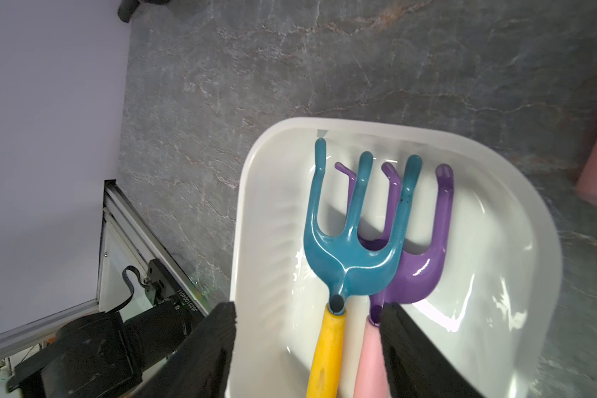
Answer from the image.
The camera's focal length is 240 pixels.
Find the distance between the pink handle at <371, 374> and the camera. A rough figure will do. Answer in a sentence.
From where the picture was taken, the pink handle at <371, 374> is about 0.17 meters away.
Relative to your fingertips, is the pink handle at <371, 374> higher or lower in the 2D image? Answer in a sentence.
The pink handle at <371, 374> is lower in the 2D image.
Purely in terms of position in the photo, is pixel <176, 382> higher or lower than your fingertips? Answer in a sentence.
Pixel <176, 382> is lower in the photo.
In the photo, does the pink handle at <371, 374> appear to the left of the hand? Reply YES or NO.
NO
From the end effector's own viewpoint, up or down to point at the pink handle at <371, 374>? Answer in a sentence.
For the fingers to point right at the pink handle at <371, 374>, the wrist-cam view says move down.
